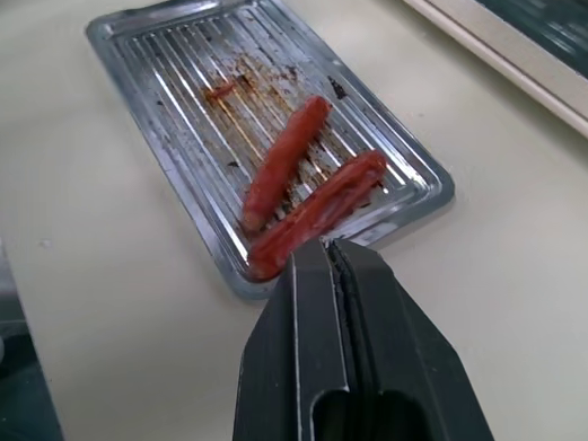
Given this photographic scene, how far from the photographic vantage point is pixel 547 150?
0.291 metres

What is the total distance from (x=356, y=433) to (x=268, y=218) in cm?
17.2

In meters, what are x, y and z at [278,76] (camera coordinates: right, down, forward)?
(-0.011, -0.097, 0.296)

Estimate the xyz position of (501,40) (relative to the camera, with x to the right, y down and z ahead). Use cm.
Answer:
(12.9, -11.2, 28.3)

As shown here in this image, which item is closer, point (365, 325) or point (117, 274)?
point (365, 325)

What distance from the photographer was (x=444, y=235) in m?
0.246

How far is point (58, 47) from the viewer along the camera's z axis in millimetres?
291

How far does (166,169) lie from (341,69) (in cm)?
13.9

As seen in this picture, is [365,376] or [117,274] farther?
[117,274]

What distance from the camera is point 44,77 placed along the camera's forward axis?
0.274m

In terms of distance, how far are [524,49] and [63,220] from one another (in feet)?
0.930

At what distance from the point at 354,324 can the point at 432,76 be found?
0.290m

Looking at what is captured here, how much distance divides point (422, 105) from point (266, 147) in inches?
4.47

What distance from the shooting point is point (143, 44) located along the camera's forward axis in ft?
0.981

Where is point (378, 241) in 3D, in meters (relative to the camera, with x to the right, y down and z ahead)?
(0.044, 0.011, 0.237)

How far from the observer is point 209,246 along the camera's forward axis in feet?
0.727

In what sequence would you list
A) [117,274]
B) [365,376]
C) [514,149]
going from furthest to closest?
[514,149] > [117,274] > [365,376]

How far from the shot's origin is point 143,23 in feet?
1.003

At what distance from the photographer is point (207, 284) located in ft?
0.694

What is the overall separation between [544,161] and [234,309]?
215mm

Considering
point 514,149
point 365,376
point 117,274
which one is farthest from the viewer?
point 514,149

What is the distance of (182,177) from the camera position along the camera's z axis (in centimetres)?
24.4

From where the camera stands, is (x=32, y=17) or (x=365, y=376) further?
(x=32, y=17)
